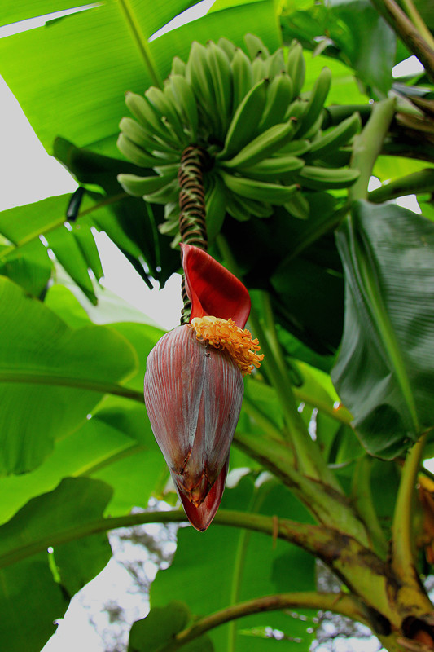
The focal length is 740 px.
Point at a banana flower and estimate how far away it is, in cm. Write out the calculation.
Pixel: (200, 384)
Edges: (190, 521), (212, 259)
Size in pixels = √((212 − 190)² + (521 − 259)²) = 263 px
Physical size ≈ 27.2 cm
Depth = focal length × physical size / size in pixels = 740 × 27.2 / 263 = 76.5 cm
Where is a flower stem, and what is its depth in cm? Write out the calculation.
Pixel: (190, 210)
Edges: (187, 323), (194, 145)
Size in pixels = √((194 − 187)² + (323 − 145)²) = 178 px
Physical size ≈ 22.2 cm
Depth = focal length × physical size / size in pixels = 740 × 22.2 / 178 = 92.3 cm
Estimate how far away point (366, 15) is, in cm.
129.2
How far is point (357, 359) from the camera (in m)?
1.018
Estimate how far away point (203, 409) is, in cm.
75.3
